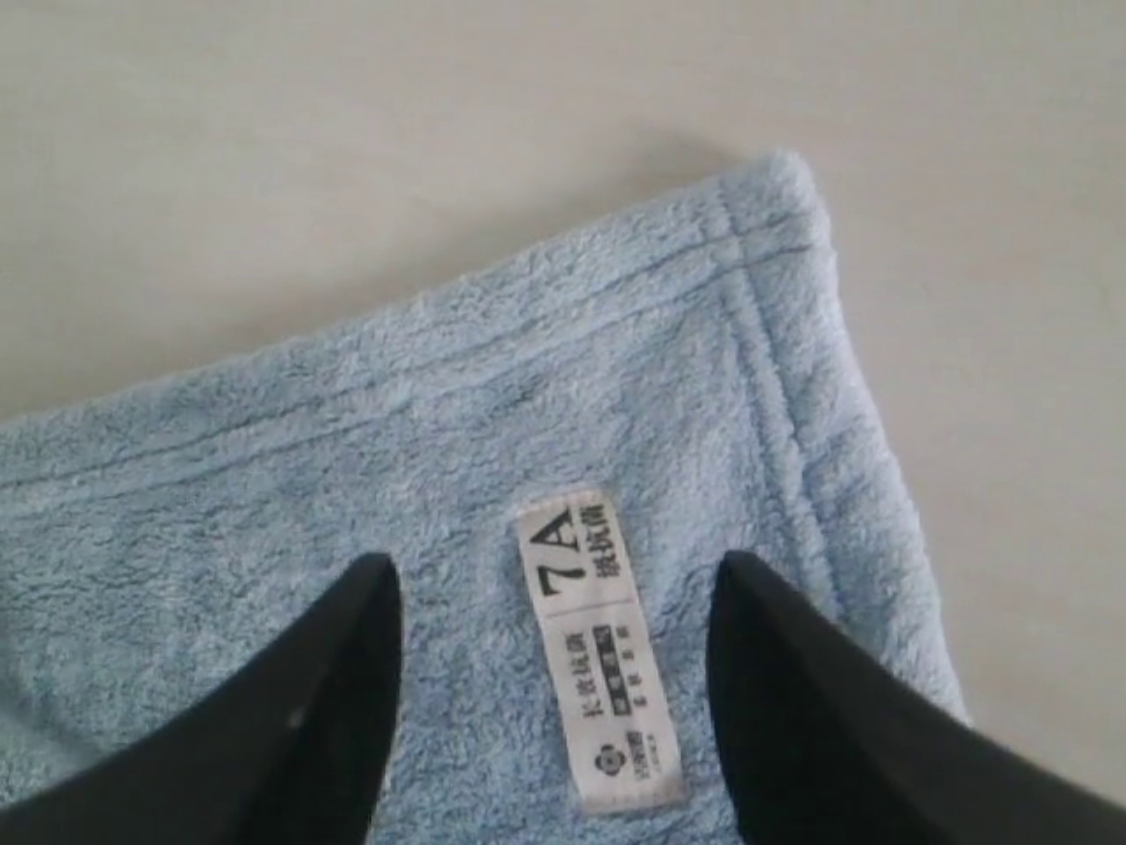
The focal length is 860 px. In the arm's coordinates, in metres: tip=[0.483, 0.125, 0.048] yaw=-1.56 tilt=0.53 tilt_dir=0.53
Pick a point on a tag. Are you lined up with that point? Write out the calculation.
Tag: pixel (602, 643)
Spot straight below the gripper: (614, 582)
Gap right in the image ≈ -0.002 m
Gap up in the image ≈ -0.011 m
Image right, in the arm's axes = (cos(yaw), sin(yaw)) = (cos(-1.56), sin(-1.56)) = (0.011, -1.000)
Image up, in the arm's axes = (-sin(yaw), cos(yaw)) = (1.000, 0.011)
Move = gap right * image right + gap up * image up = -0.002 * (0.011, -1.000) + (-0.011) * (1.000, 0.011) = (-0.011, 0.002) m
Target = tip + move = (0.483, 0.125) + (-0.011, 0.002) = (0.472, 0.127) m
Distance to move = sqrt((-0.011)^2 + 0.002^2) = 0.011 m
Lined up (within 0.02 m)? 0.011 < 0.02, so yes
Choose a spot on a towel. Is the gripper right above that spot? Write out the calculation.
Towel: pixel (354, 458)
Spot straight below the gripper: (614, 582)
Gap right in the image ≈ -0.054 m
Gap up in the image ≈ 0.023 m
Image right, in the arm's axes = (cos(yaw), sin(yaw)) = (cos(-1.56), sin(-1.56)) = (0.011, -1.000)
Image up, in the arm's axes = (-sin(yaw), cos(yaw)) = (1.000, 0.011)
Move = gap right * image right + gap up * image up = -0.054 * (0.011, -1.000) + 0.023 * (1.000, 0.011) = (0.022, 0.054) m
Target = tip + move = (0.483, 0.125) + (0.022, 0.054) = (0.505, 0.179) m
Distance to move = sqrt(0.022^2 + 0.054^2) = 0.058 m
Lined up (within 0.02 m)? 0.058 >= 0.02, so no
